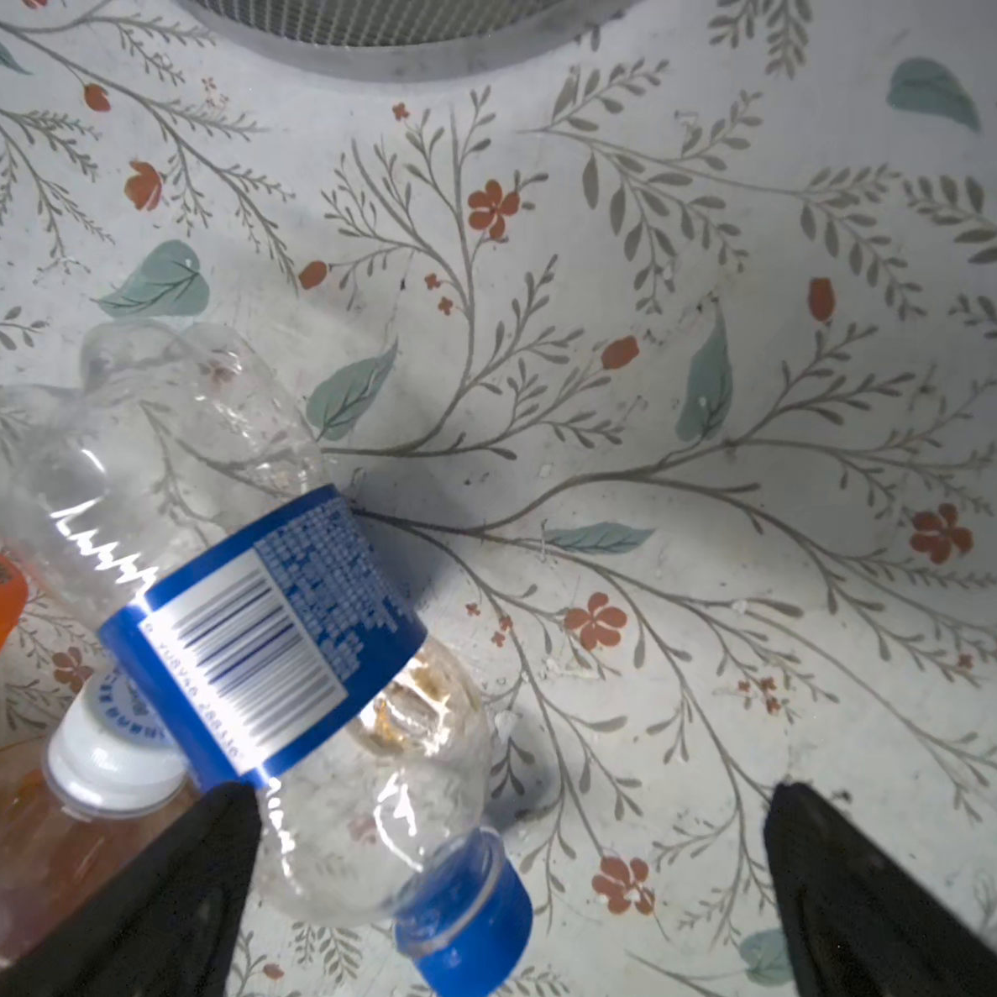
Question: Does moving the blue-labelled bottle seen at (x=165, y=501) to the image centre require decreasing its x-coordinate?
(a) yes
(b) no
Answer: (b) no

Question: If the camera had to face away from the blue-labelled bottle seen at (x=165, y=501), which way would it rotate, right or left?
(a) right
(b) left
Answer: (a) right

